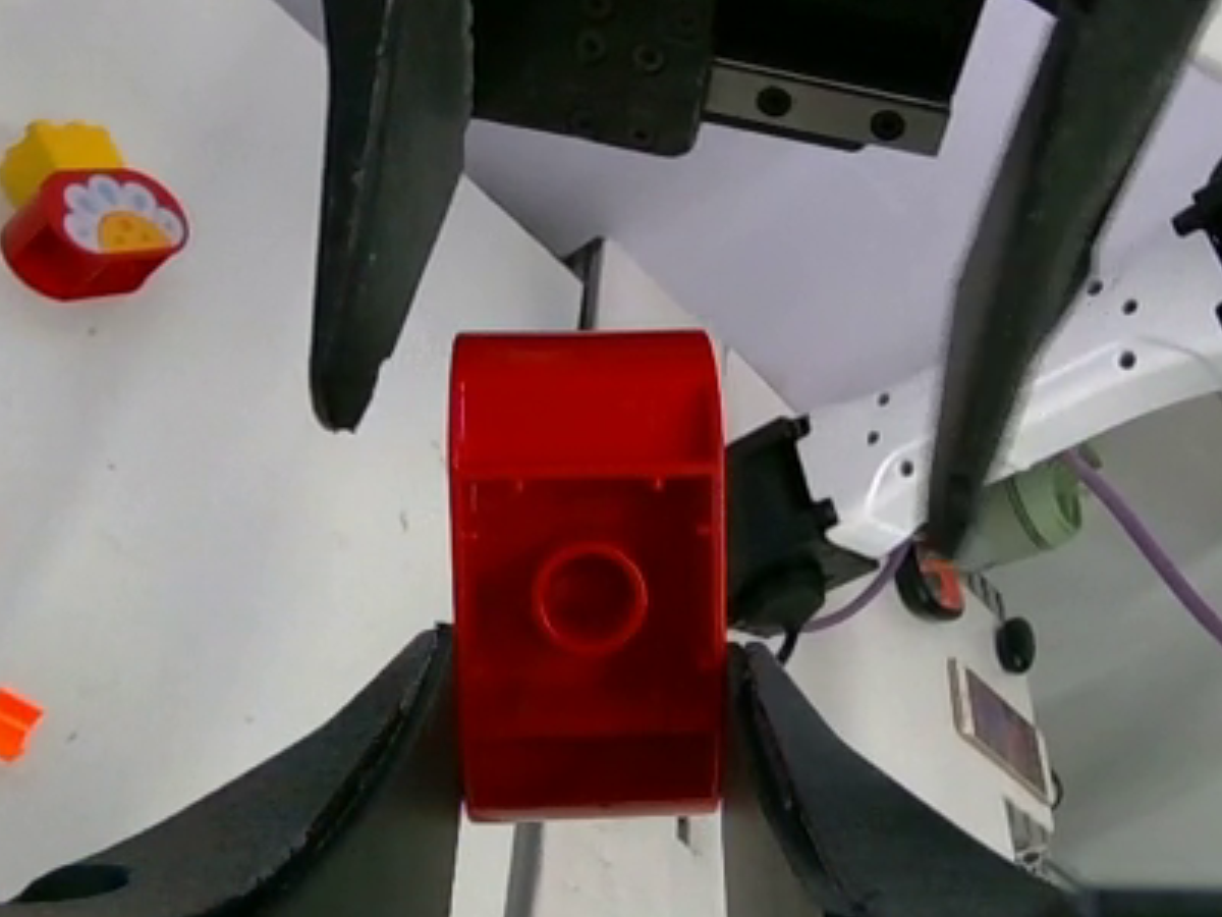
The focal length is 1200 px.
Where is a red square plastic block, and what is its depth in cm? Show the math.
Location: (591, 432)
Edges: (584, 334), (593, 811)
Size in the image = √((593 - 584)² + (811 - 334)²) = 477 px
Physical size ≈ 5.7 cm
Distance from the camera = focal length · physical size / size in the image = 1200 · 5.7 / 477 = 14.3 cm
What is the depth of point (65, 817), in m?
0.375
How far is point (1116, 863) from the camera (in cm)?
146.6
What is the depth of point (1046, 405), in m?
0.495
